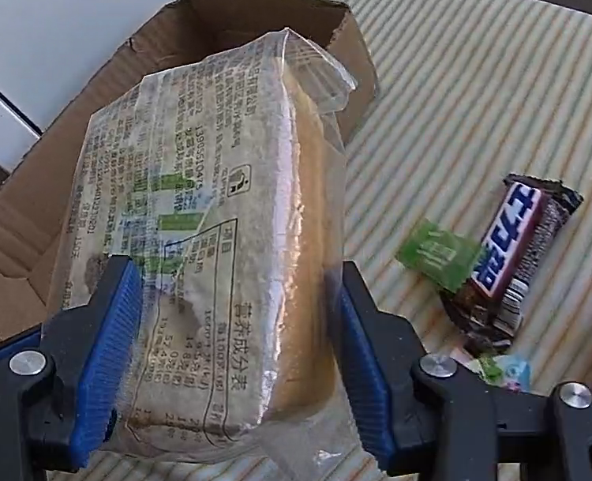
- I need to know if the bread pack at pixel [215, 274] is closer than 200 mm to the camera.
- Yep.
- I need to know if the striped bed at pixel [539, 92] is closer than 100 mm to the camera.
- Nope.
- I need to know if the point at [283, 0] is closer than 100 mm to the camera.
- Nope.
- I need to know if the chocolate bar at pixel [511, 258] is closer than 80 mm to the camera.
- Nope.
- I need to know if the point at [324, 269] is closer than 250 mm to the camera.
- Yep.
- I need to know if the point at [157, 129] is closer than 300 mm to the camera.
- Yep.
